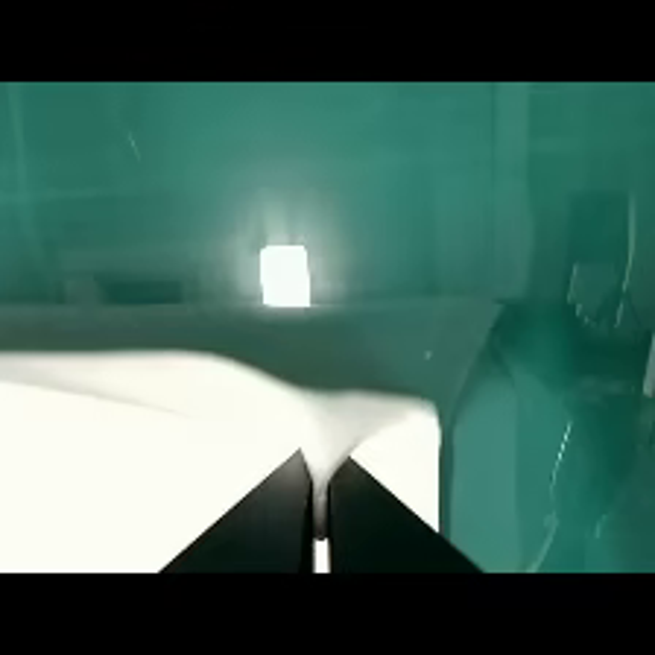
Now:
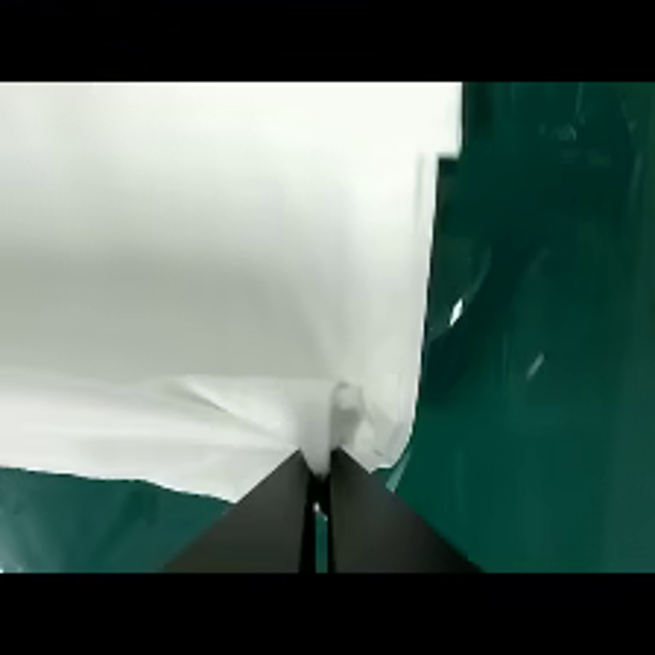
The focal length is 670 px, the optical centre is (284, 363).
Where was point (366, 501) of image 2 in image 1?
on the gripper
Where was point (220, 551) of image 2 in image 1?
on the gripper
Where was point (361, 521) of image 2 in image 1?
on the gripper
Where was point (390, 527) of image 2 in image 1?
on the gripper
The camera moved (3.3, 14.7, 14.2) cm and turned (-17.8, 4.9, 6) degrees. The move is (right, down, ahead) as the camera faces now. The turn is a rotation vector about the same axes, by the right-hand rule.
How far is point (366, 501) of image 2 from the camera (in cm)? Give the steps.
Same point in image 1: it moves with the camera, so can't triangulate
Depth by eye ≈ 13.2 cm
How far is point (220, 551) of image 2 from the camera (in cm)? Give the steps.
Same point in image 1: it moves with the camera, so can't triangulate
Depth by eye ≈ 10.8 cm
